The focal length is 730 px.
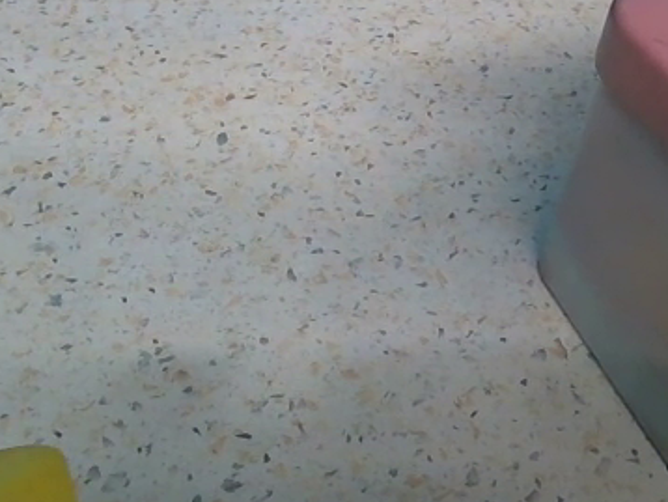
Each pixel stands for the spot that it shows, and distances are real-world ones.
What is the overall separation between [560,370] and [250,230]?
0.093 meters

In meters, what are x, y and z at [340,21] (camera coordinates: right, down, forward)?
(0.003, -0.086, 0.272)

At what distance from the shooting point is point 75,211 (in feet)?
0.709

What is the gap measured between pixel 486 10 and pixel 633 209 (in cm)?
15.8

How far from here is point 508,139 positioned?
0.761 ft

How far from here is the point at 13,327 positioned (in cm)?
19.3

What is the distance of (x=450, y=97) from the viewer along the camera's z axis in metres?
0.244

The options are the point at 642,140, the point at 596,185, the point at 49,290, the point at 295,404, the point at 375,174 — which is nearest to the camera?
the point at 642,140

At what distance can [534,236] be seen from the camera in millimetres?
207

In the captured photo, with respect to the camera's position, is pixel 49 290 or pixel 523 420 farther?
pixel 49 290

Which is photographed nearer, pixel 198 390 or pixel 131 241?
pixel 198 390

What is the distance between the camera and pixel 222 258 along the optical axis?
0.205m

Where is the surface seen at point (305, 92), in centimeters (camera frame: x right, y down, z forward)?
(-0.9, -5.4, 24.7)

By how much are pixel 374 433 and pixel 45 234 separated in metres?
0.108

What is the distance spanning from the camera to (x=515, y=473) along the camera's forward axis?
16.5 centimetres

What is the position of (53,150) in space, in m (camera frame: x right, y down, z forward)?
(-0.085, -0.031, 0.232)

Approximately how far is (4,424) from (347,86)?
0.144 meters

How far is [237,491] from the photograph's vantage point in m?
0.165

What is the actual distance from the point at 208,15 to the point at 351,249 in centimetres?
12.2

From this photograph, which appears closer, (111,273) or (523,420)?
(523,420)

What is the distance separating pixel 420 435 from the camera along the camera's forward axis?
0.172 m

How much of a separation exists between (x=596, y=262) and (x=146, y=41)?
0.588ft

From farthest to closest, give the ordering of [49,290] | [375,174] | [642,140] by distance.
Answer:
[375,174]
[49,290]
[642,140]
